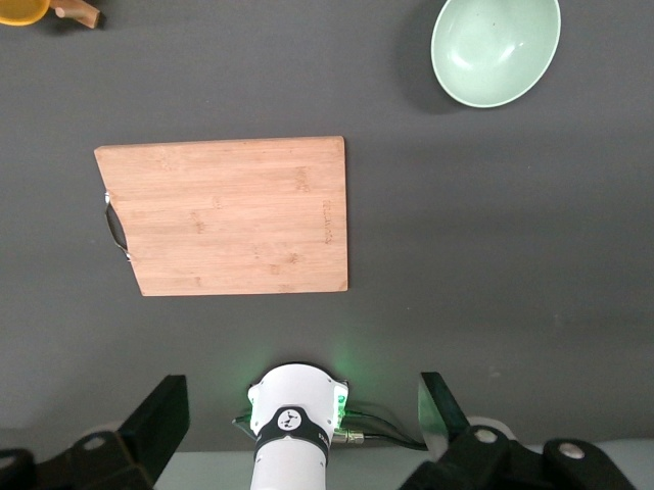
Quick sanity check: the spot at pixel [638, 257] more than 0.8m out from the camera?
No
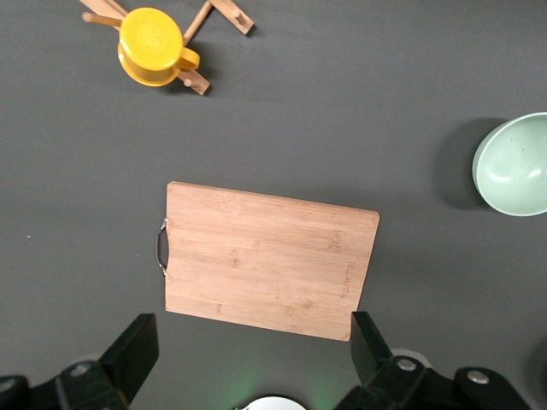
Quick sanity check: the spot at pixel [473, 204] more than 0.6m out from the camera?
No
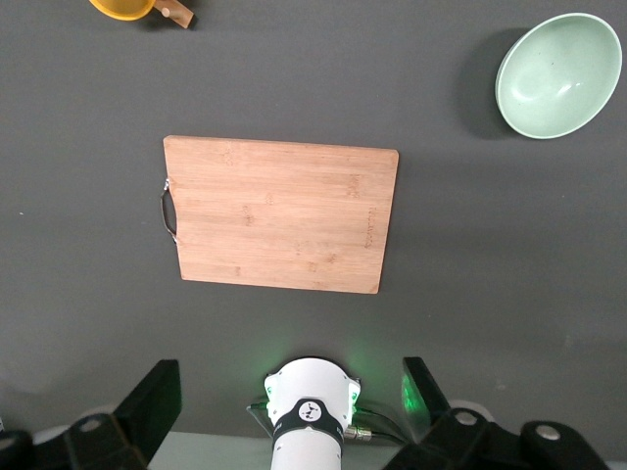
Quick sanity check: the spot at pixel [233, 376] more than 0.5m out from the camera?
Yes
